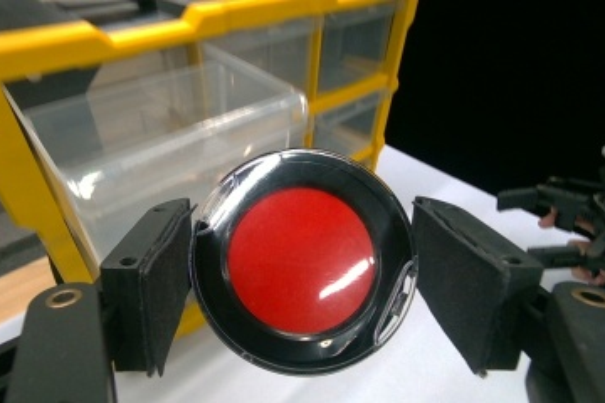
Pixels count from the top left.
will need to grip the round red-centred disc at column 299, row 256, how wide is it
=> 1.3 in
